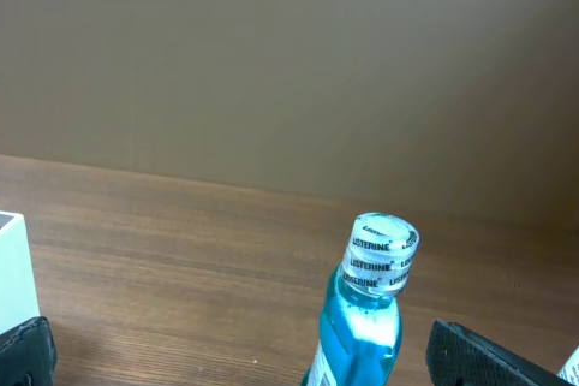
The left/right gap between the gripper fingers and the blue bottle measures 52 mm right.
Depth-wise, along the approach, the blue bottle lies in front of the fingers by 74 mm.
